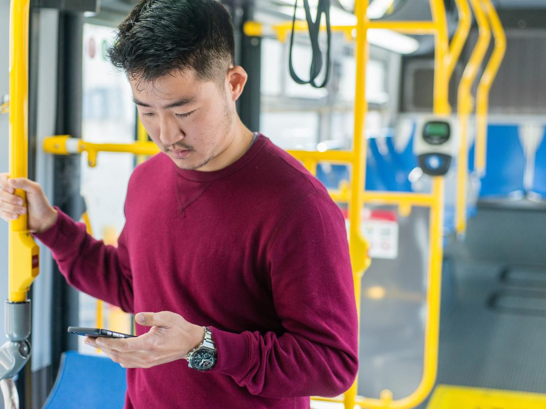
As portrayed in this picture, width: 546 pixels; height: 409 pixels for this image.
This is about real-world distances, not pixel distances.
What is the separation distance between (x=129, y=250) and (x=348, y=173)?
349 centimetres

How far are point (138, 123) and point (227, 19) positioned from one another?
1.35 metres

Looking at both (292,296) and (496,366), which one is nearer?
(292,296)

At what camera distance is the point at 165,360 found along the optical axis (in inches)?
46.1

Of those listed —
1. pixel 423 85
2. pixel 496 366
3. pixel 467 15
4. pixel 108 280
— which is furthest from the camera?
pixel 423 85

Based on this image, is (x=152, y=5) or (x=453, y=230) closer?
(x=152, y=5)

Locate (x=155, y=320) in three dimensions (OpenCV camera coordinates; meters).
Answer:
(-0.20, 0.20, 1.12)

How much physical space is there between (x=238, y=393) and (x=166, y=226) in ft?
1.30

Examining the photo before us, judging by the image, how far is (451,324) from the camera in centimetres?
586

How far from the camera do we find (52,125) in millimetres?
2027

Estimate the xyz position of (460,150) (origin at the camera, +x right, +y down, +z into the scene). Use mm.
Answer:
(1303, -376, 4586)

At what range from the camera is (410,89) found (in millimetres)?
9367

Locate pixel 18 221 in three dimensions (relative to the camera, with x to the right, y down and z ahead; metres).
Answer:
(-0.58, 0.04, 1.51)

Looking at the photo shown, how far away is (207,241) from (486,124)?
781 cm

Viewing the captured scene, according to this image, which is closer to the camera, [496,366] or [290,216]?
[290,216]

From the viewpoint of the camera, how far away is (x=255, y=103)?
9.95 feet

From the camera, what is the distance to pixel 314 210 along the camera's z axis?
1.33 meters

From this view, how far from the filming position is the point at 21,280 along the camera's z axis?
150 cm

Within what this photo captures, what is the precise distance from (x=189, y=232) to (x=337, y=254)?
0.33 m

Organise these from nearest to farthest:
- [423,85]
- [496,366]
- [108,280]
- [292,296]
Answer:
[292,296] → [108,280] → [496,366] → [423,85]

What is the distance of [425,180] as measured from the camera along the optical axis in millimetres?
5848

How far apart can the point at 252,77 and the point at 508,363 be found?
3183 mm

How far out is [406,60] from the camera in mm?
9406
